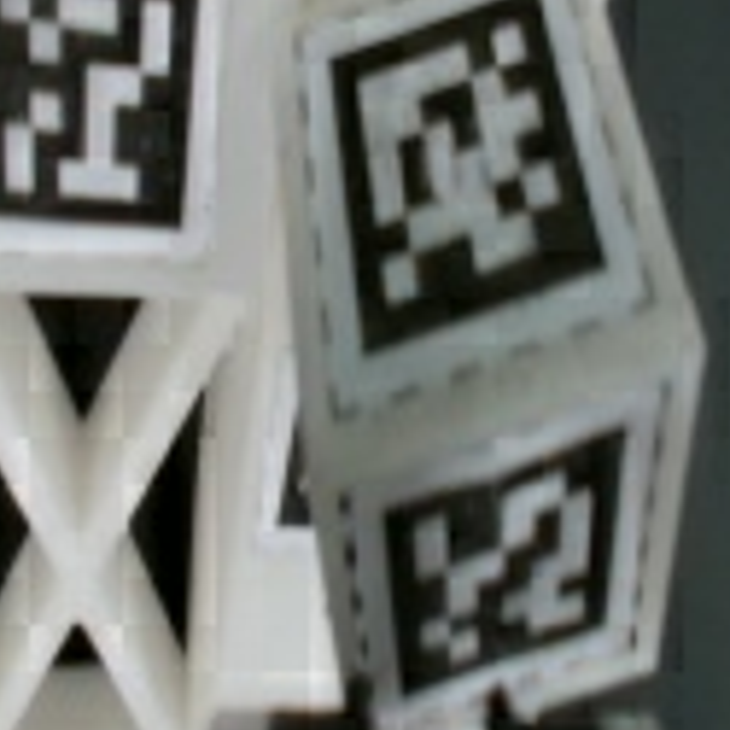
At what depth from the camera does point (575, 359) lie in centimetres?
7.2

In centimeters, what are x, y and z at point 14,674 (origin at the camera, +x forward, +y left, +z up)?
(15.4, 5.8, -2.9)

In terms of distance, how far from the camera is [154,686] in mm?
164

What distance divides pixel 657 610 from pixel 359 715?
0.03 metres

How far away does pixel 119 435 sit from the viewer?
13.5cm

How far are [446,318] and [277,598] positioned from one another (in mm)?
69

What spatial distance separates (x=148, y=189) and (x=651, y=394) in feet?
0.17

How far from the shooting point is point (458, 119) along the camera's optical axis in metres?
0.08

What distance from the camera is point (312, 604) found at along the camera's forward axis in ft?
0.46

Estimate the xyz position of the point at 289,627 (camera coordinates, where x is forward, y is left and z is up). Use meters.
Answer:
(0.141, 0.012, -0.022)

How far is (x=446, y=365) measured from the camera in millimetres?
73

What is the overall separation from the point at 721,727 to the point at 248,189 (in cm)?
19.4

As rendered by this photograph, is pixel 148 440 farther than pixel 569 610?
Yes

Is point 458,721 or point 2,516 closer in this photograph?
point 458,721

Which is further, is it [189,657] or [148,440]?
[189,657]

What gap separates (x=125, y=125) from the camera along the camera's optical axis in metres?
0.09

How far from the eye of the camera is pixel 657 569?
86 millimetres

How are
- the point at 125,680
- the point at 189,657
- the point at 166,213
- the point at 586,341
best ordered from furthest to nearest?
the point at 189,657 → the point at 125,680 → the point at 166,213 → the point at 586,341

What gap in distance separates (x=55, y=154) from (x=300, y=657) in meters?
0.07

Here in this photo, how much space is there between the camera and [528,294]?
0.07 meters

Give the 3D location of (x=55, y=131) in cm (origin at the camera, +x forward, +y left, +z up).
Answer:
(9.1, 3.1, 1.3)

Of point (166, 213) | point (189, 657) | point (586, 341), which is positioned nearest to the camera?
point (586, 341)

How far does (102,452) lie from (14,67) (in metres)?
0.06
